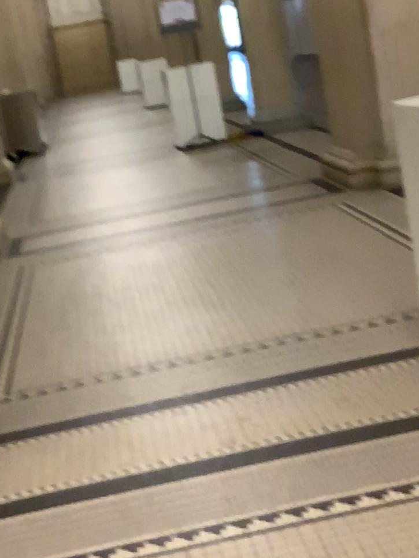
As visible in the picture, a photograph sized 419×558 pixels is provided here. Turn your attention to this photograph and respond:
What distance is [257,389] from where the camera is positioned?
3623 millimetres

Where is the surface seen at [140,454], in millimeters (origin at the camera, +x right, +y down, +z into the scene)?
(-238, 601, 3250)

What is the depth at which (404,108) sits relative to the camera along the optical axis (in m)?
3.15

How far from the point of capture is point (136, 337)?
4463 millimetres

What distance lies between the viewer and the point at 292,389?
3.57 meters

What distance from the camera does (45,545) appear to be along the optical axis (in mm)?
2751

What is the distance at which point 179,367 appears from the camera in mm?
3995

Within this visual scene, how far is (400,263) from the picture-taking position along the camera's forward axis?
4906 millimetres

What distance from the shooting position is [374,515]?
2.62m

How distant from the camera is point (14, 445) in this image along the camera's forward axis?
3490 mm
